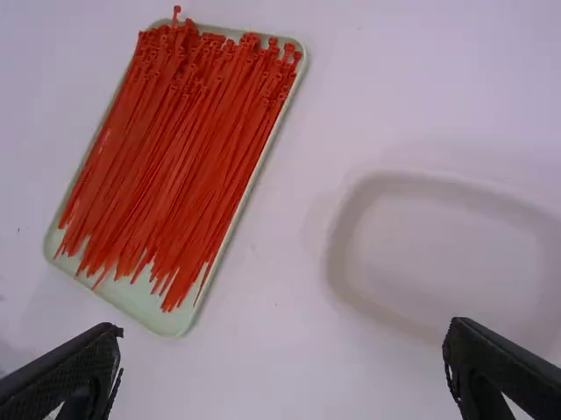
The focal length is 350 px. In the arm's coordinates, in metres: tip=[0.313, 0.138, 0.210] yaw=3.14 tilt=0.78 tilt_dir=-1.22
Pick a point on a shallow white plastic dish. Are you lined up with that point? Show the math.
Shallow white plastic dish: at (438, 254)
Where the gripper would land, going straight down: (372, 316)
Gap right in the image ≈ 0.063 m
Gap up in the image ≈ 0.054 m
Image right, in the arm's axes = (cos(yaw), sin(yaw)) = (cos(3.14), sin(3.14)) = (-1.000, 0.002)
Image up, in the arm's axes = (-sin(yaw), cos(yaw)) = (-0.002, -1.000)
Move = gap right × image right + gap up × image up = 0.063 × (-1.000, 0.002) + 0.054 × (-0.002, -1.000) = (-0.063, -0.054) m
Target = tip + move = (0.313, 0.138) + (-0.063, -0.054) = (0.250, 0.084) m
Distance to move = √((-0.063)² + (-0.054)²) = 0.083 m
Lined up (within 0.02 m)? 0.083 ≥ 0.02, so no
